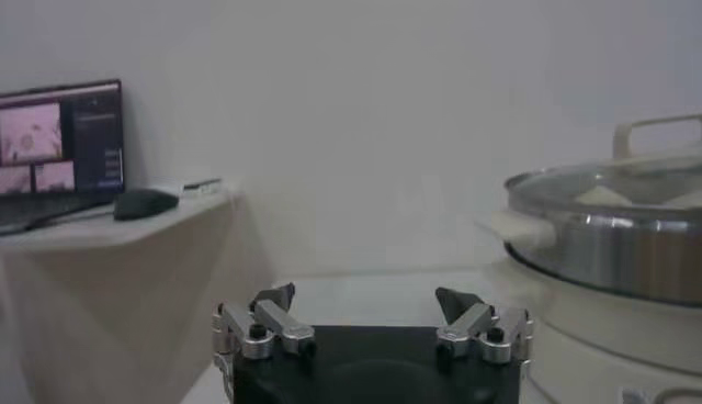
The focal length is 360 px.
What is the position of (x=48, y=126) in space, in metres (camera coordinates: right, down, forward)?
(-0.663, -0.167, 0.778)

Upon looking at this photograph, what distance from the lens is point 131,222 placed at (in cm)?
50.6

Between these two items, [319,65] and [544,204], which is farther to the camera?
[319,65]

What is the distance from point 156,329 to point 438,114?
2.668 ft

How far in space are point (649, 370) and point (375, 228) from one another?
51.0 cm

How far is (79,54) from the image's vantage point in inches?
30.57

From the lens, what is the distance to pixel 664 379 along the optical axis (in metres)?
0.284

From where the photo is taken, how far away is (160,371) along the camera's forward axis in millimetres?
882

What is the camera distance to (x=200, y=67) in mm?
748

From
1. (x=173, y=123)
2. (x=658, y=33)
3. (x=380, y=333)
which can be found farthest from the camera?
(x=173, y=123)

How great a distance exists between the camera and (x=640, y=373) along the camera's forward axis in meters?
0.294

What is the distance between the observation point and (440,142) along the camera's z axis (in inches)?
27.93

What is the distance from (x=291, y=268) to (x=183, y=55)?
0.503 metres

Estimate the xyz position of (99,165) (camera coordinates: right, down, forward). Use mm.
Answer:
(-541, -82, 763)

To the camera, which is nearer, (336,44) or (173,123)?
(336,44)

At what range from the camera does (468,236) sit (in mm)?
731

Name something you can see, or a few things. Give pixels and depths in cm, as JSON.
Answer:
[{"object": "lit screen", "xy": [61, 137], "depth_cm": 77.4}]

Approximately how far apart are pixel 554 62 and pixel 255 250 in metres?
0.704
